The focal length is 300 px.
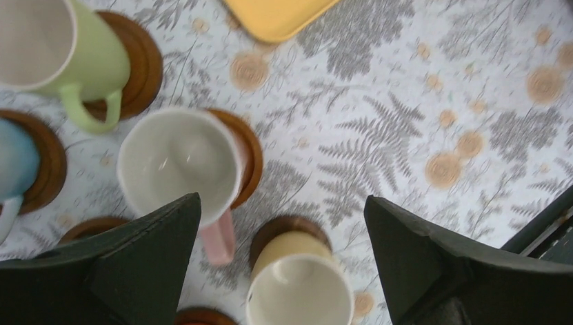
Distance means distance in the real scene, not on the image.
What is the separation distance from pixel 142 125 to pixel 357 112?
21.5 centimetres

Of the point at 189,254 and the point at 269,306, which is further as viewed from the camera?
the point at 269,306

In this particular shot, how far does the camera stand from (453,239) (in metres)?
0.089

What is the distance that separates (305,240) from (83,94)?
0.730ft

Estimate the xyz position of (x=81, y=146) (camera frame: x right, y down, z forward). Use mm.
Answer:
(-217, -17, 310)

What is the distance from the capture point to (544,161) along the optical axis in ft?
1.087

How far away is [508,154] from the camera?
0.329 metres

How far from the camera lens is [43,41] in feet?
0.783

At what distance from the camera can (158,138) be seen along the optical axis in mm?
205

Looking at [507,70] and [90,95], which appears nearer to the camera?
[90,95]

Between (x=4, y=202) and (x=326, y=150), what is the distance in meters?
0.320

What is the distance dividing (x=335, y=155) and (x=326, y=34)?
0.129 meters

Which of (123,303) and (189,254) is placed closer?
(123,303)

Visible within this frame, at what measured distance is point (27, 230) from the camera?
312mm

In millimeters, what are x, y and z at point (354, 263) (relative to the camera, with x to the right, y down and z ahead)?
(75, 112, 328)

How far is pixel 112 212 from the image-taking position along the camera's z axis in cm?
31.5

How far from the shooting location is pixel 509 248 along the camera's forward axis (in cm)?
33.5

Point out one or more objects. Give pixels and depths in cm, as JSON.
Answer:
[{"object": "yellow cup", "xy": [299, 288], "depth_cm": 31.5}, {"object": "light green cup", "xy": [56, 46], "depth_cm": 24.2}, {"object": "pink cup", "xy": [176, 163], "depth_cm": 22.3}, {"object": "coaster", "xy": [141, 63], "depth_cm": 30.0}, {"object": "pale blue cup", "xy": [10, 159], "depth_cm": 26.2}]
